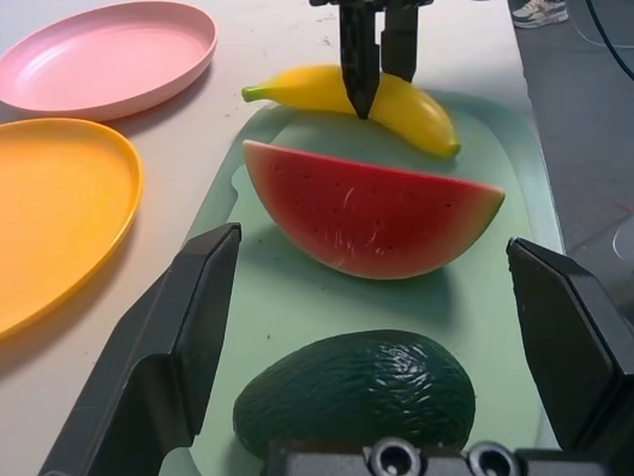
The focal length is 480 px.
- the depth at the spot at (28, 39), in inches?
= 18.3
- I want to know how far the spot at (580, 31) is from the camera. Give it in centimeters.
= 193.5
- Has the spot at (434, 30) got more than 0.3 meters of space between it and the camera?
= Yes
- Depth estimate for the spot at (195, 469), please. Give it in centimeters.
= 21.5
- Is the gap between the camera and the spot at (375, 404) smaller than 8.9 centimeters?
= No
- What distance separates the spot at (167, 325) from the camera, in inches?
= 3.4
